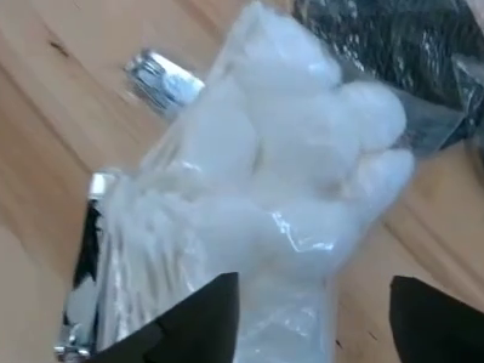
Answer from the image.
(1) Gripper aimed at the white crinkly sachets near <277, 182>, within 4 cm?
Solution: Yep
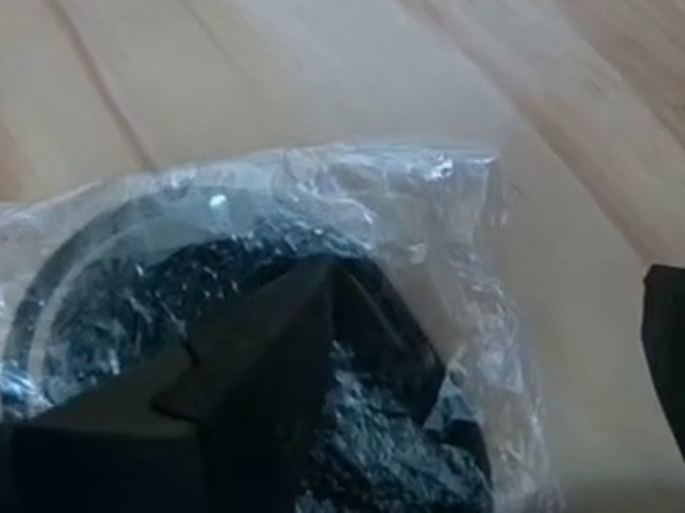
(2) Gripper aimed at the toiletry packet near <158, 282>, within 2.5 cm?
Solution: Nope
